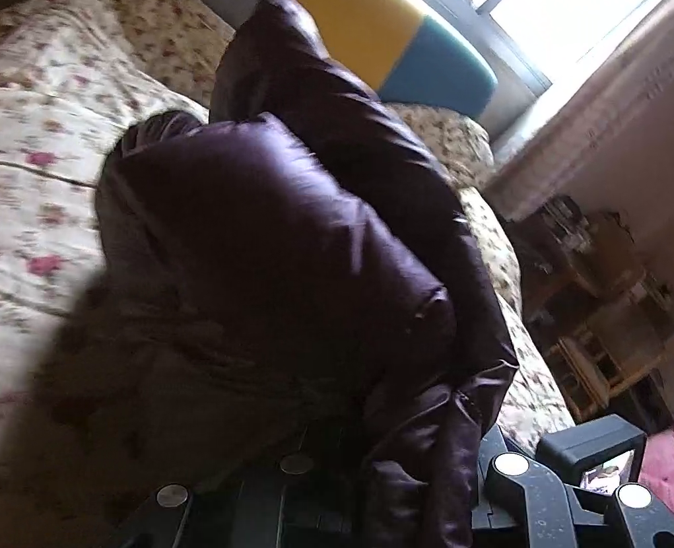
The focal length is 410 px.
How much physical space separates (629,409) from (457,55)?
2.088 metres

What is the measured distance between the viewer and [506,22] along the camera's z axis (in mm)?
1273

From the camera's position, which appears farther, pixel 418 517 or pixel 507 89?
pixel 507 89

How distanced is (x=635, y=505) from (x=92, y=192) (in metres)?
0.415

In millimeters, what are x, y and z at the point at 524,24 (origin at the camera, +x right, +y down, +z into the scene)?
(701, -1014, 1273)

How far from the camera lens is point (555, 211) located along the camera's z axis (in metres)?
1.724

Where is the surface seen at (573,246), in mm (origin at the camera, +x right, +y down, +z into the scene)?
(1136, -142, 1730)

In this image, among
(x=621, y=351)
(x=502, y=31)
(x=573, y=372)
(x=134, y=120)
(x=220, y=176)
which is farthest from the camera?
(x=621, y=351)

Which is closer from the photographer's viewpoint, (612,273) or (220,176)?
(220,176)

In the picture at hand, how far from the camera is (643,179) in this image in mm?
1768

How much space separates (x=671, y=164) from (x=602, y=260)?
77.1cm

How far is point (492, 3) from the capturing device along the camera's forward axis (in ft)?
3.910

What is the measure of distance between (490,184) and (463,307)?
1589mm

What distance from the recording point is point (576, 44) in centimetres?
131.1

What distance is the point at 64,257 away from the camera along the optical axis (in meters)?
0.271

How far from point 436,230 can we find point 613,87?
163.5 centimetres

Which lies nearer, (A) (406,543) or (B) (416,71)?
(A) (406,543)

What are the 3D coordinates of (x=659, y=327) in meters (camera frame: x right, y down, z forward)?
(2.114, 0.349, 2.049)

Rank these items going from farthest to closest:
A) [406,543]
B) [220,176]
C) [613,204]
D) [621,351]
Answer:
[613,204]
[621,351]
[220,176]
[406,543]

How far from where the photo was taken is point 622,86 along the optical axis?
1161 millimetres

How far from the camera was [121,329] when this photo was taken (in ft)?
0.884

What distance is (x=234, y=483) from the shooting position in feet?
0.255
